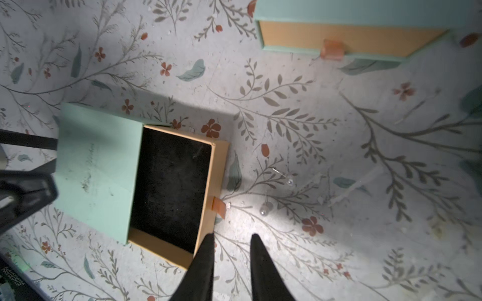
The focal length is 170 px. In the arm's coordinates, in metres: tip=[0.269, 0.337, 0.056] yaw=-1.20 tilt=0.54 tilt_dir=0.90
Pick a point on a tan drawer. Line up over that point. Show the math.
Tan drawer: pixel (218, 166)
Where the gripper would land: (250, 213)
Gap right in the picture ≈ -0.020 m
Gap up in the picture ≈ 0.038 m
Picture right, in the arm's axes = (cos(yaw), sin(yaw)) = (cos(-1.20), sin(-1.20)) = (0.362, -0.932)
Picture up, in the arm's axes = (-sin(yaw), cos(yaw)) = (0.932, 0.362)
Move = gap right × picture right + gap up × picture up = -0.020 × (0.362, -0.932) + 0.038 × (0.932, 0.362) = (0.028, 0.032) m
New position = tip + move = (0.269, 0.337) + (0.028, 0.032) = (0.297, 0.369) m
Length of the move = √(0.028² + 0.032²) = 0.043 m
Lined up before the move (within 0.02 m)? 0.043 ≥ 0.02, so no
